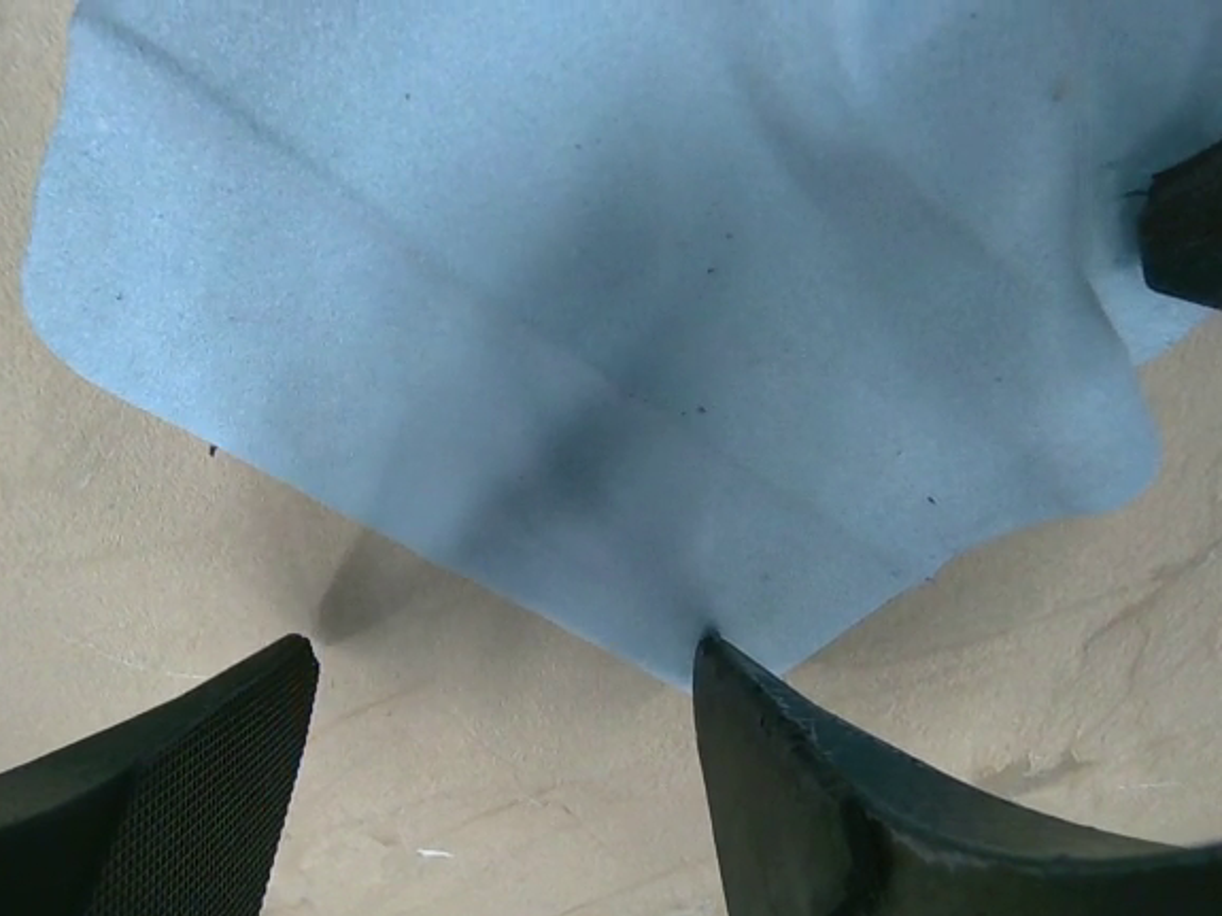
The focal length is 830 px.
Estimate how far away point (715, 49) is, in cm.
8.8
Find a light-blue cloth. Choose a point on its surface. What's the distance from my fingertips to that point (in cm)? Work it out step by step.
Where the fingertips would meet: pixel (506, 656), depth ≈ 14.8 cm
Light-blue cloth: pixel (691, 317), depth ≈ 10.8 cm
Forward = object depth − fingertip depth = 10.8 − 14.8 = -4.0 cm
Right of the fingertips ≈ 2.6 cm
Down from the fingertips ≈ -5.1 cm
Straight-line distance = √(forward² + right² + down²) = √((-4.0)² + 2.6² + (-5.1)²) = 7.0 cm
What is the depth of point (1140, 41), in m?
0.085
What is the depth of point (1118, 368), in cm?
10.8
